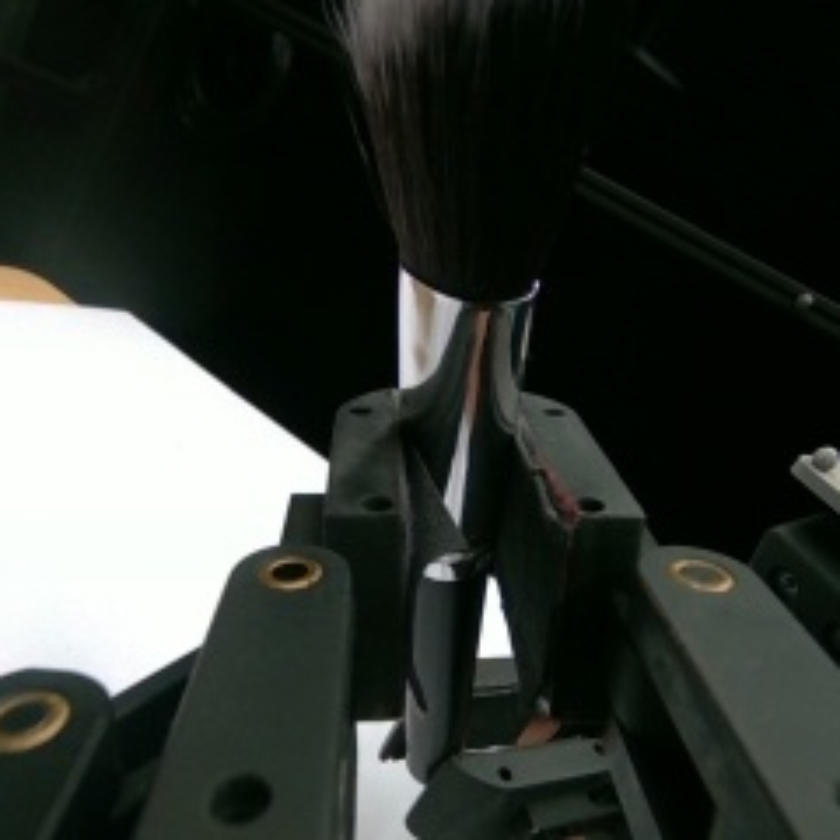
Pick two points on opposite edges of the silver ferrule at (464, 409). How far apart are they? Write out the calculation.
Real size ≈ 1.4 cm
Endpoints: (401, 403), (516, 415)
Apparent size = sqrt((516 - 401)^2 + (415 - 403)^2) = 116 px
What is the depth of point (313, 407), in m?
1.34
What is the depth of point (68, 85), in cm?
133.2
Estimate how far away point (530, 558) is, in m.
0.09
